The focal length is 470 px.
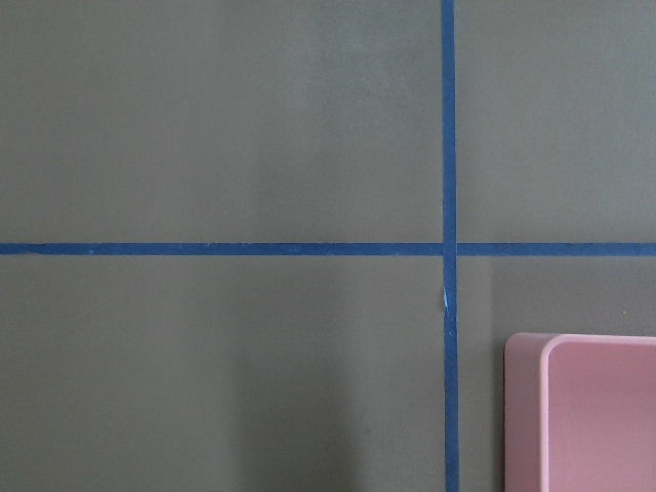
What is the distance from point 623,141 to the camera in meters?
0.362

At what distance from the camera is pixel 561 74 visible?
36.9 cm

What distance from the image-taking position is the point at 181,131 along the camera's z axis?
39.0cm

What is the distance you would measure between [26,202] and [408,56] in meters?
0.338

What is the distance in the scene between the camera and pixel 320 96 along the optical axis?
1.256 ft

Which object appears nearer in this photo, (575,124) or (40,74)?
(575,124)

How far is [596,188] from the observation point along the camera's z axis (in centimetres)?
36.1

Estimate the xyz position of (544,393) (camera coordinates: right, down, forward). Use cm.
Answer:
(11.8, 8.1, 25.9)

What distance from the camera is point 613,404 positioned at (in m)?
0.347

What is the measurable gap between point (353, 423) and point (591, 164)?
0.885 ft

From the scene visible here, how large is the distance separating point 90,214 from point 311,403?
23.6 cm

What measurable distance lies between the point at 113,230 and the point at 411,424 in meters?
0.283

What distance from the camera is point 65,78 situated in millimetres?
402

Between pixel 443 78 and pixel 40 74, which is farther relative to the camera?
pixel 40 74

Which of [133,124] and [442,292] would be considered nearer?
[442,292]

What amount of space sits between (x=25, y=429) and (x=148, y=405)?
105mm

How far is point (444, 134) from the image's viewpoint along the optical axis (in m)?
0.373

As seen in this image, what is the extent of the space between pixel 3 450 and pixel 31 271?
14.7 cm

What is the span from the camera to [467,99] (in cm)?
37.3

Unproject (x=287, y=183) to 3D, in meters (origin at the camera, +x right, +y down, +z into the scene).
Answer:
(-0.033, -0.049, 0.380)

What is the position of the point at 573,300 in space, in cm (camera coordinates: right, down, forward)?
(18.4, 4.2, 35.6)
